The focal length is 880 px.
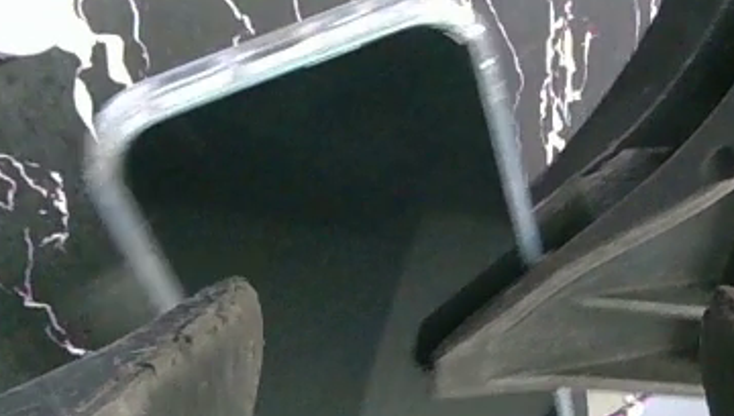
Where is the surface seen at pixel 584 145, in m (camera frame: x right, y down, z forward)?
(0.053, -0.015, 0.211)

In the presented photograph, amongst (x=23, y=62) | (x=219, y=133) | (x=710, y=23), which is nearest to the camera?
(x=219, y=133)

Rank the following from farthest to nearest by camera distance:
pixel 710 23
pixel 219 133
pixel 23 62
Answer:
pixel 23 62 > pixel 710 23 > pixel 219 133

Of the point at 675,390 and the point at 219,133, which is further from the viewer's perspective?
the point at 675,390

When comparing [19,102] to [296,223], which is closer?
[296,223]

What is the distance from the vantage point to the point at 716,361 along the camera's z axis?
13.6 centimetres

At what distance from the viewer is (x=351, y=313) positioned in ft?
0.623

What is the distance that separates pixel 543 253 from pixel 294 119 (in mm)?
71

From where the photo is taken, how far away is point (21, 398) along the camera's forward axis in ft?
0.326

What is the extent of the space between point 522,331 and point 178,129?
0.292 feet

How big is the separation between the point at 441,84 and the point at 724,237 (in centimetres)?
8.3

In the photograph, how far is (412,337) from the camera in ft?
0.651

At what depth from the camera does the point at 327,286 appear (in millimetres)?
184

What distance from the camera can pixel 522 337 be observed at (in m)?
0.198

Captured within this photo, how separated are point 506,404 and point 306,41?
0.112 metres

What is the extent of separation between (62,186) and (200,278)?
0.336 feet

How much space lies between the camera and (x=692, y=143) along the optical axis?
18.9cm

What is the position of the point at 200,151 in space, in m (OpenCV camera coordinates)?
(-0.028, -0.010, 0.159)

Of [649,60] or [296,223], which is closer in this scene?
[296,223]

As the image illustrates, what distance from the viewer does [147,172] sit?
158 mm

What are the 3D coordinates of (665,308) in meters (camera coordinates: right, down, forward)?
(0.070, 0.024, 0.201)

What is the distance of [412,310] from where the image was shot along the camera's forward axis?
194mm

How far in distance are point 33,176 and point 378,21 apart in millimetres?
134
